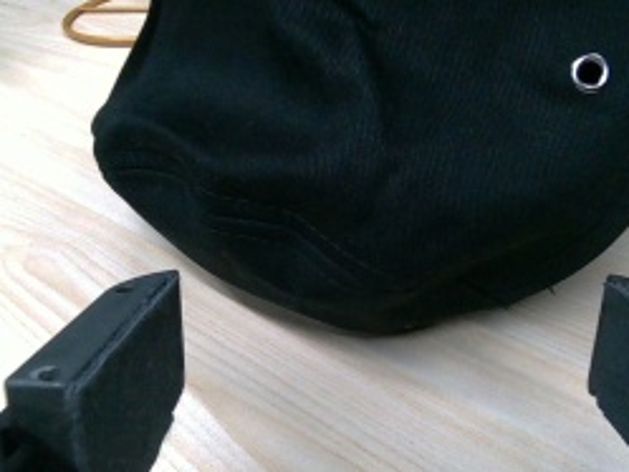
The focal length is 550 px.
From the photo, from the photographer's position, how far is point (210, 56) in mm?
156

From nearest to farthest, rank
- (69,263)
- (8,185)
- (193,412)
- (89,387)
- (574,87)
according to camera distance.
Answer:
(89,387), (574,87), (193,412), (69,263), (8,185)

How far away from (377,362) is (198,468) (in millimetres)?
60

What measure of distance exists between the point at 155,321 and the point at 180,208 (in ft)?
0.31

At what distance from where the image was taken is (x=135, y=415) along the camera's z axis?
0.08 m

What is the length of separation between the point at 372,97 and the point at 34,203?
7.47 inches

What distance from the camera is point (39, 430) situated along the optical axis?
0.06 m

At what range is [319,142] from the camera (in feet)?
0.45

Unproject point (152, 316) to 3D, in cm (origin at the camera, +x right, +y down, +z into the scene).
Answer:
(-2.5, 1.2, 8.4)

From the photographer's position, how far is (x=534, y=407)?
0.15 m

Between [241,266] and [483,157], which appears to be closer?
[483,157]

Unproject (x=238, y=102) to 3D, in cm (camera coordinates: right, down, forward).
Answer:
(-2.0, -3.6, 14.9)

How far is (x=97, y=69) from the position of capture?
0.38 meters

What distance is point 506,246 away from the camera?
0.14 meters

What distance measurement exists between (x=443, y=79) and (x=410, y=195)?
0.094 feet

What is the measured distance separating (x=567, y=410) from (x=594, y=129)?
76mm

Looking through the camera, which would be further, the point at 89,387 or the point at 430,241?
the point at 430,241

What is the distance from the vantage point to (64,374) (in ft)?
0.21

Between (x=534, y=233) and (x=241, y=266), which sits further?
(x=241, y=266)

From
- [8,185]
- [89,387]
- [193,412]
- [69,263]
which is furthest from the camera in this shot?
[8,185]

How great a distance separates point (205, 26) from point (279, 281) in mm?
75

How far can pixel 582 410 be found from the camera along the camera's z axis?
5.77 inches

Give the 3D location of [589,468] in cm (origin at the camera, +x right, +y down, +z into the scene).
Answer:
(7.0, 5.9, 13.4)
